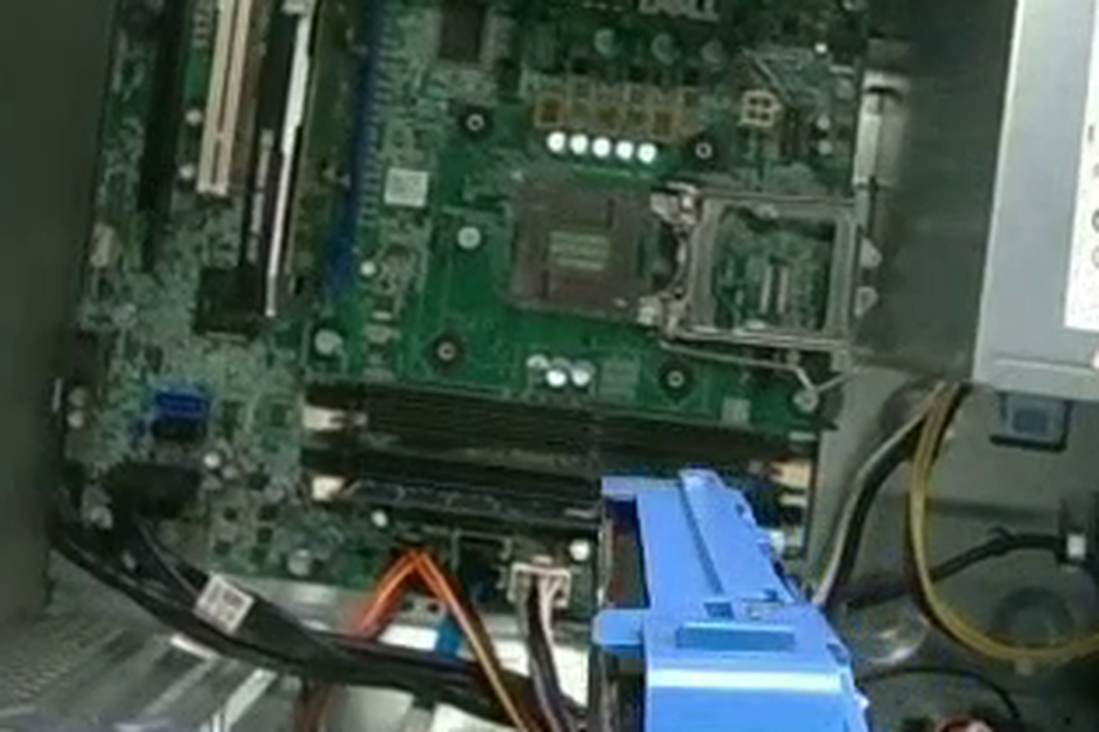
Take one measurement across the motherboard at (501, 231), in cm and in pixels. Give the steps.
Real span ≈ 24.5 cm
Opposite edges: (103, 174), (858, 283)
Span in pixels = √((858 − 103)² + (283 − 174)²) = 763 px
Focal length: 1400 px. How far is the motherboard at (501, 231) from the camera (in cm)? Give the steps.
Distance from the camera = focal length × real span / span in pixels = 1400 × 24.5 / 763 = 45.0 cm
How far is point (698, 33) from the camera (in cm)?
45.4
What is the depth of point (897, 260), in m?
0.409
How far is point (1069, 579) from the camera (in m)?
0.462
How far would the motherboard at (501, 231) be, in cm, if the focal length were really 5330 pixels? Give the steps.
Distance from the camera = focal length × real span / span in pixels = 5330 × 24.5 / 763 = 171.1 cm
